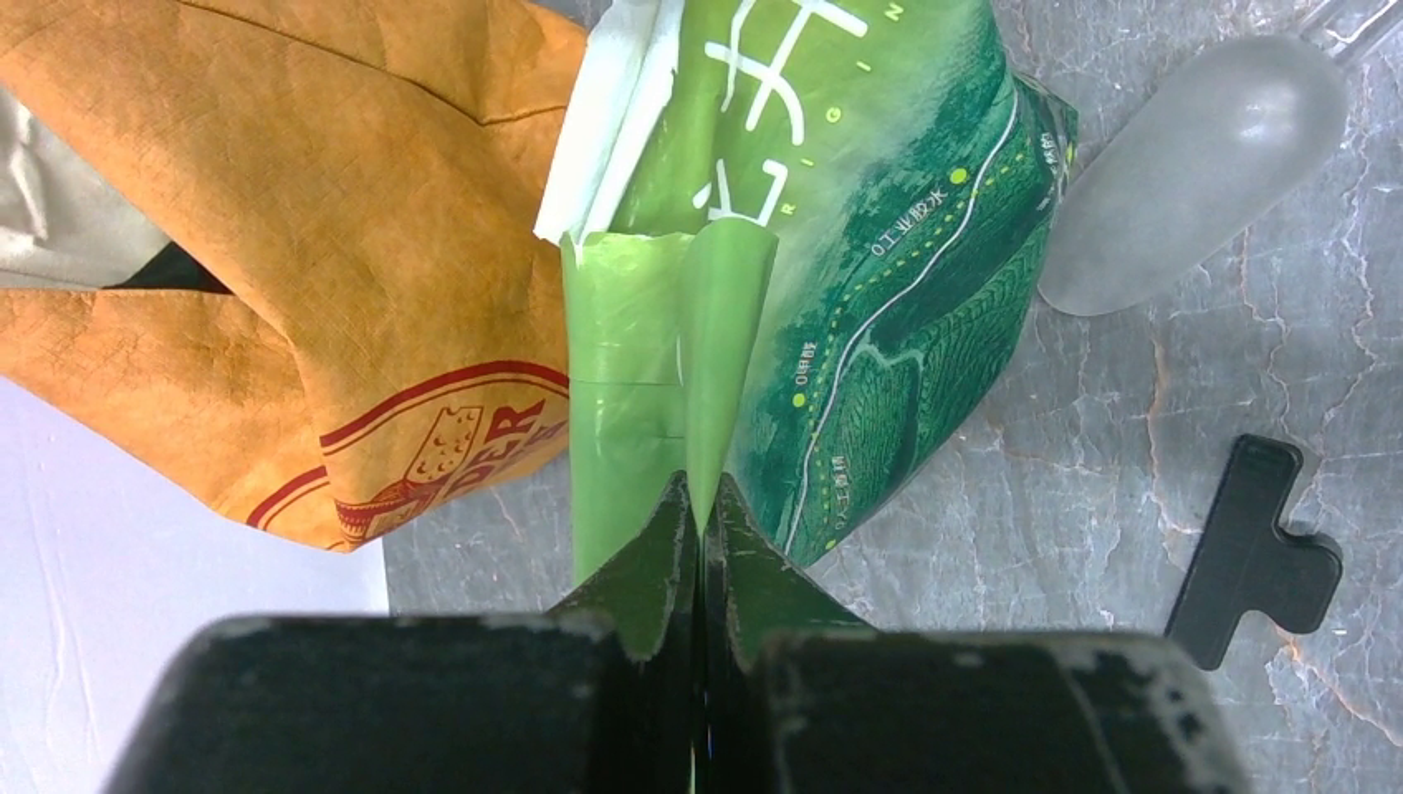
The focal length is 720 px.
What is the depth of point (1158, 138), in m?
0.256
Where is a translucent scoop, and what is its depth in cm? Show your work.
Pixel: (1230, 139)
Opposite edges: (1167, 81), (1270, 206)
Size in the image = √((1270 - 1167)² + (206 - 81)²) = 162 px
Real size ≈ 5.7 cm
Distance = focal length × real size / size in the image = 720 × 5.7 / 162 = 25.3 cm
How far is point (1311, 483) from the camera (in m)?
0.277
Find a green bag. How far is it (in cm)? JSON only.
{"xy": [854, 133], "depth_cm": 18.0}
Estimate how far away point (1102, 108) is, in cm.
28.9
